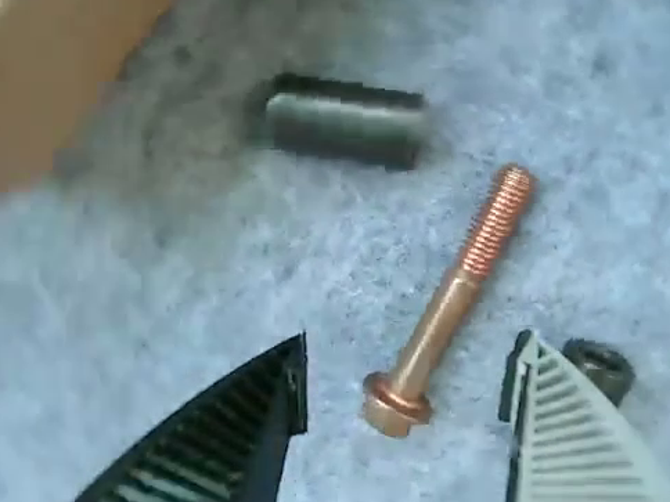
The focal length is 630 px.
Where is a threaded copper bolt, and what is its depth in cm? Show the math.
Pixel: (397, 404)
Endpoints: (382, 432), (504, 166)
Size in the image = sqrt((504 - 382)^2 + (432 - 166)^2) = 293 px
Actual size ≈ 7.2 cm
Distance from the camera = focal length * actual size / size in the image = 630 * 7.2 / 293 = 15.5 cm
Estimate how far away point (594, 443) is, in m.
0.094
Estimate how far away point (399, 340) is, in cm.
16.1
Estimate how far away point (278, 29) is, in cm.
13.9
